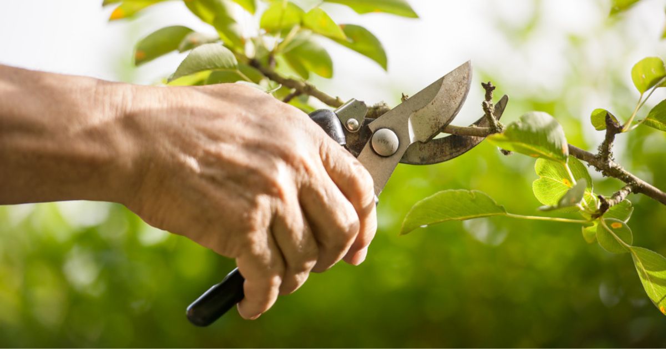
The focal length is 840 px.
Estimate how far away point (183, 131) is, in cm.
38.4
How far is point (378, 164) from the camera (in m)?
0.449
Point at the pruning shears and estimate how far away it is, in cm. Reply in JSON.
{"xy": [376, 155], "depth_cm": 44.8}
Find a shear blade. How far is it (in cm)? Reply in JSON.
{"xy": [448, 143], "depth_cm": 45.4}
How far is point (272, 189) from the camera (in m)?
0.384
